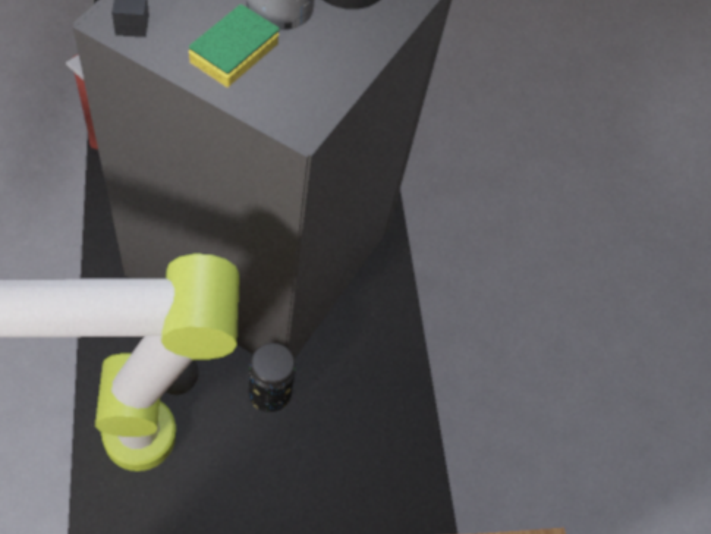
depth at the sponge at pixel (233, 46): 96 cm
depth reading for the jar at pixel (271, 377): 128 cm
distance to point (126, 462) minus distance to point (197, 153): 23 cm
depth at the cube at pixel (131, 13): 96 cm
point (343, 263) vs point (172, 319) closest: point (172, 319)
depth of point (145, 254): 135 cm
